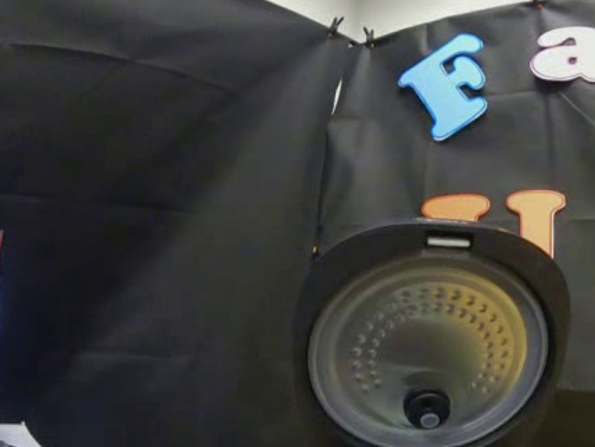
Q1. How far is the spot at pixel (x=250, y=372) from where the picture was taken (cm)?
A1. Around 89.9 cm.

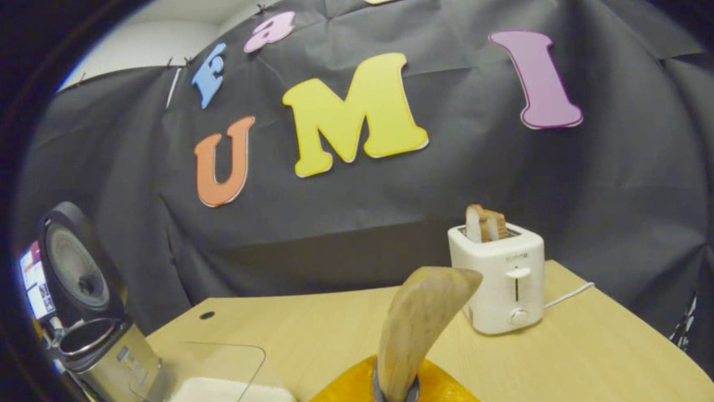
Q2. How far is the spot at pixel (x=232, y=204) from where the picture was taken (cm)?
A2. Around 79.5 cm.

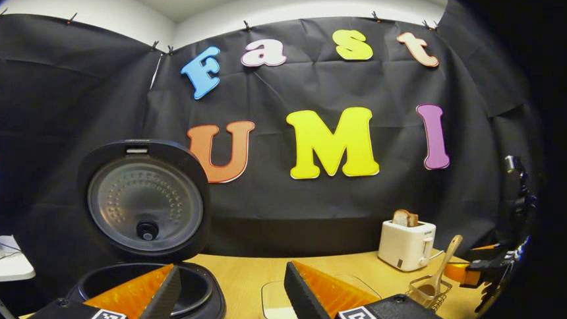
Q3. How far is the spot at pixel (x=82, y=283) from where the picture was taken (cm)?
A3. Around 11.8 cm.

